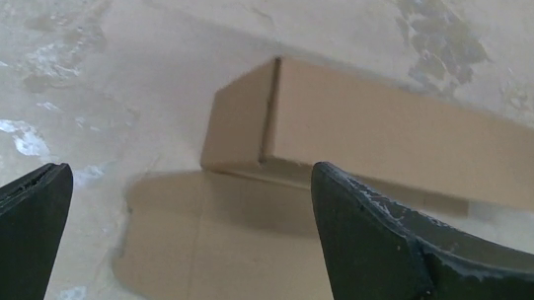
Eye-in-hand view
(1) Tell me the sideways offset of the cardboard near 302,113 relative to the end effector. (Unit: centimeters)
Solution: right: 4.9
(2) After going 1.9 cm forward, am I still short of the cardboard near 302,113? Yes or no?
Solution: Yes
